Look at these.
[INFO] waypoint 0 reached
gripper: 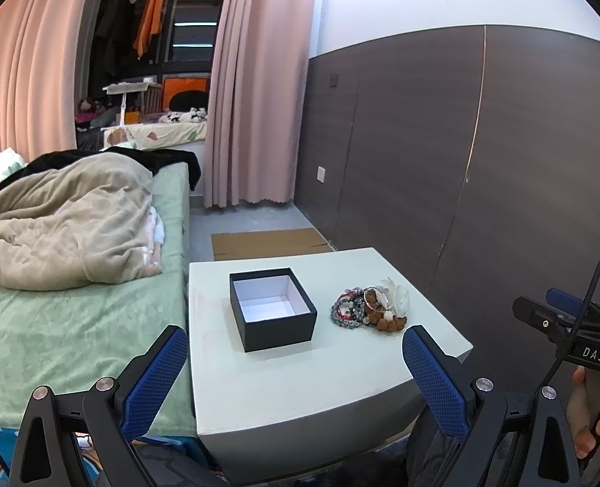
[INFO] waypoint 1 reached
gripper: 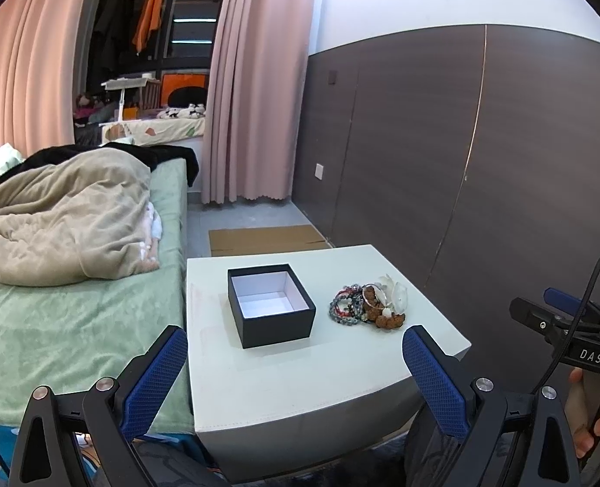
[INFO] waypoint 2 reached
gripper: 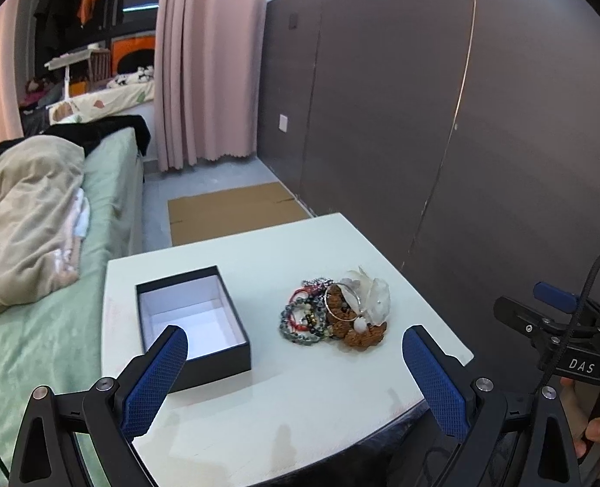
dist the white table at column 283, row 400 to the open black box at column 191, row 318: 15.1 cm
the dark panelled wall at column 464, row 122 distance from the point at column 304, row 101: 83.9 cm
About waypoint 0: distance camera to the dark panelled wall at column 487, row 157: 62.1 cm
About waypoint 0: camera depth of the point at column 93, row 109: 175.2 cm
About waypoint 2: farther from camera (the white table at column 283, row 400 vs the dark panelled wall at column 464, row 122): The dark panelled wall
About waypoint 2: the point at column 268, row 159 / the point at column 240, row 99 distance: 45.2 cm
